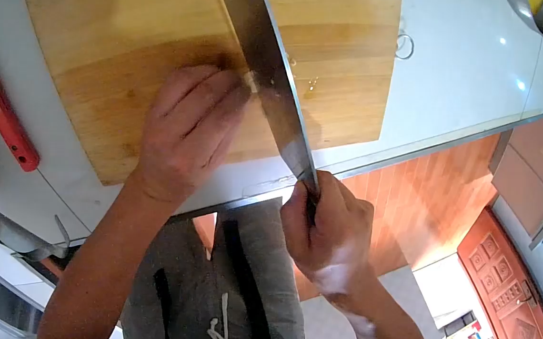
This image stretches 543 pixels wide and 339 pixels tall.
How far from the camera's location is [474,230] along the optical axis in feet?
7.66

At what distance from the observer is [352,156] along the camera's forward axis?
0.38 metres

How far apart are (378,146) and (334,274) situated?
0.676 ft

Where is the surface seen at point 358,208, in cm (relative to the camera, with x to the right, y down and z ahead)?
(7.3, 3.2, 23.8)

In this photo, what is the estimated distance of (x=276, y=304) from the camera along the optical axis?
1.673ft

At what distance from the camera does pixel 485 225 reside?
2151 mm

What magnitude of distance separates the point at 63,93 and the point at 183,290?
0.38 metres

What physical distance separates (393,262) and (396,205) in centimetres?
80.8

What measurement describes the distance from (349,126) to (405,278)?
246.0 cm

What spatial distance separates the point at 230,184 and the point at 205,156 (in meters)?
0.16

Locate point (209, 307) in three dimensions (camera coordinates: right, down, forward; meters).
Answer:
(-0.102, 0.233, 0.450)

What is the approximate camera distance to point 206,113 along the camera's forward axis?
0.708ft

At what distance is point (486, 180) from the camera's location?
1.86 meters

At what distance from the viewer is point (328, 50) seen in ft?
0.85

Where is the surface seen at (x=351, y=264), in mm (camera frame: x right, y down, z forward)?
(72, 83, 244)

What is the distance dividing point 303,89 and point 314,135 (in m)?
0.06

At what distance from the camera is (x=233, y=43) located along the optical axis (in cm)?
22.3

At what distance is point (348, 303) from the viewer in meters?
0.27
